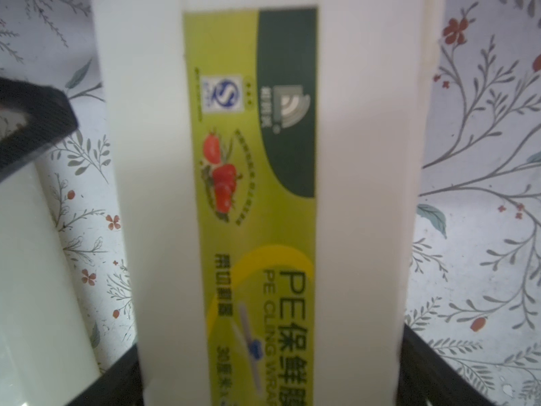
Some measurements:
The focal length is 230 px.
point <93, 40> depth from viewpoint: 0.156 meters
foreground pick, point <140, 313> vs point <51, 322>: point <140, 313>
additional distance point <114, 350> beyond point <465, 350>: 0.054 meters
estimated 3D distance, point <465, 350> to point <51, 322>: 0.296 meters
